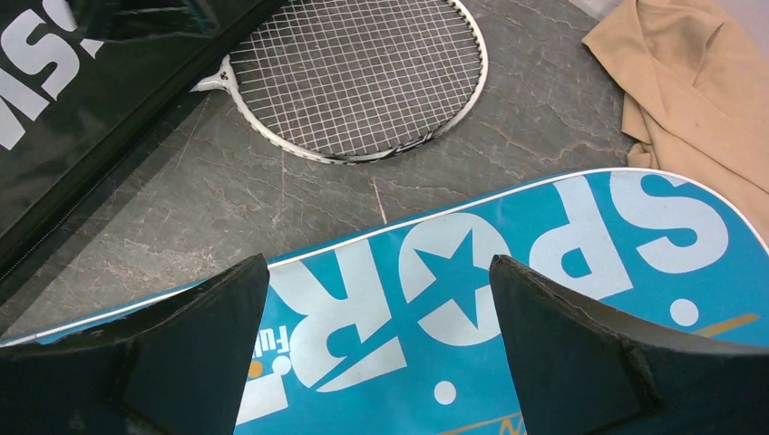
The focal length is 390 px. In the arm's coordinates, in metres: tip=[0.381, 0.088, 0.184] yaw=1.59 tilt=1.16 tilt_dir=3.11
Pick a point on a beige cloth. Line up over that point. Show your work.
Beige cloth: pixel (674, 49)
Spot straight below the gripper: (353, 294)
Gap right in the image: about 0.289 m
Gap up in the image: about 0.223 m
Image right, in the arm's axes = (cos(yaw), sin(yaw)) = (cos(1.59), sin(1.59)) = (-0.019, 1.000)
Image up, in the arm's axes = (-sin(yaw), cos(yaw)) = (-1.000, -0.019)
Move = gap right * image right + gap up * image up = 0.289 * (-0.019, 1.000) + 0.223 * (-1.000, -0.019) = (-0.228, 0.285) m
Target = tip + move = (0.381, 0.088) + (-0.228, 0.285) = (0.153, 0.373) m
Distance to move = sqrt((-0.228)^2 + 0.285^2) = 0.365 m
Lined up to begin with (within 0.02 m)? 0.365 >= 0.02, so no
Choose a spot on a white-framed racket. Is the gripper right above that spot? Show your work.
White-framed racket: pixel (354, 77)
Spot straight below the gripper: (353, 294)
Gap right in the image: about -0.003 m
Gap up in the image: about 0.196 m
Image right, in the arm's axes = (cos(yaw), sin(yaw)) = (cos(1.59), sin(1.59)) = (-0.019, 1.000)
Image up, in the arm's axes = (-sin(yaw), cos(yaw)) = (-1.000, -0.019)
Move = gap right * image right + gap up * image up = -0.003 * (-0.019, 1.000) + 0.196 * (-1.000, -0.019) = (-0.196, -0.007) m
Target = tip + move = (0.381, 0.088) + (-0.196, -0.007) = (0.185, 0.081) m
Distance to move = sqrt((-0.196)^2 + (-0.007)^2) = 0.196 m
Lined up (within 0.02 m)? 0.196 >= 0.02, so no
